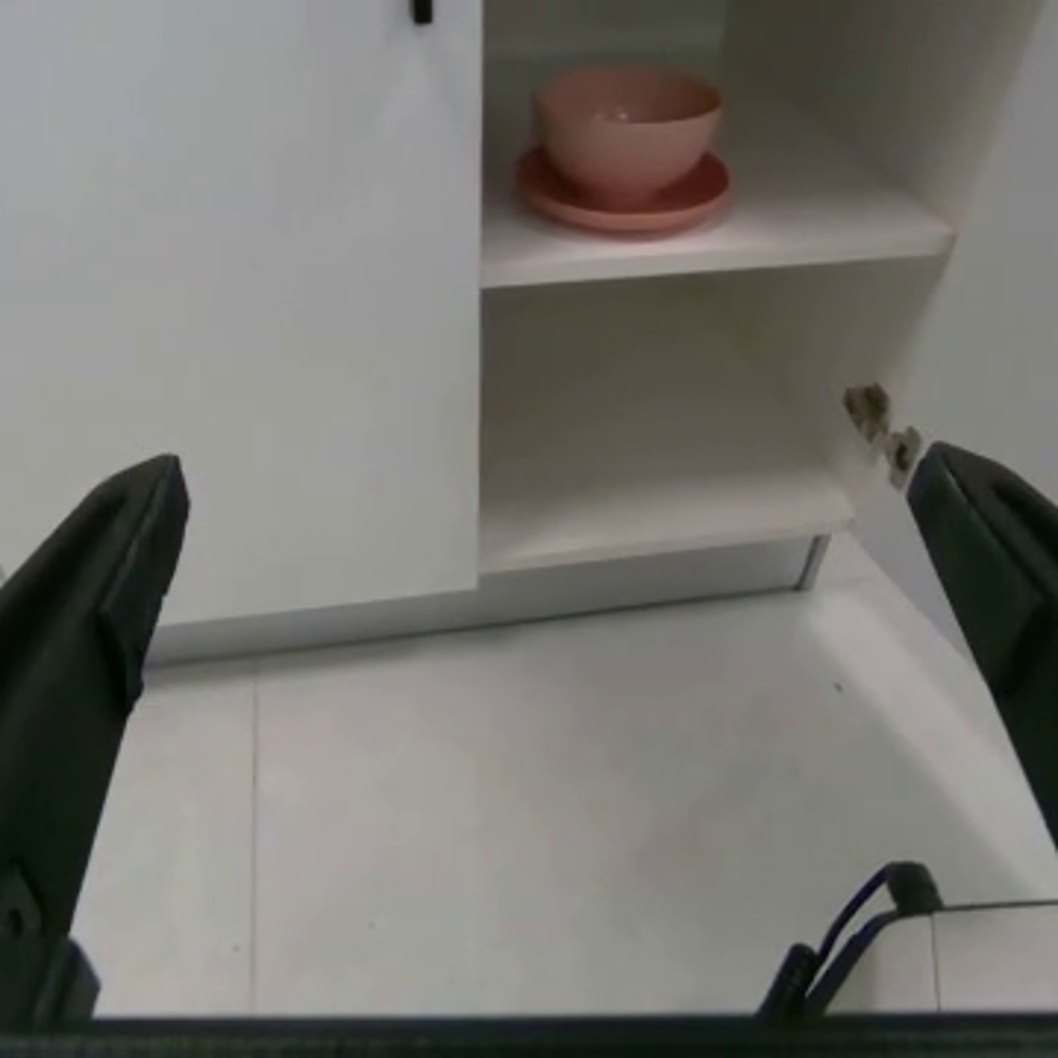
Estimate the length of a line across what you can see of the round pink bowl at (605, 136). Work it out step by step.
Actual size: about 12.8 cm
Edge pixels: (542, 136), (712, 136)
Size in pixels = 712 - 542 = 170 px
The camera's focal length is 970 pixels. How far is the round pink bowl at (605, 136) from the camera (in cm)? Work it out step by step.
Depth = focal length * actual size / size in pixels = 970 * 12.8 / 170 = 73.0 cm
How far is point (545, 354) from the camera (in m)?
1.073
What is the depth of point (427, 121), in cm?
60.0
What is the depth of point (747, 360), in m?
1.071
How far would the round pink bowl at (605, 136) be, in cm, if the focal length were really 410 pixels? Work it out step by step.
Depth = focal length * actual size / size in pixels = 410 * 12.8 / 170 = 30.9 cm
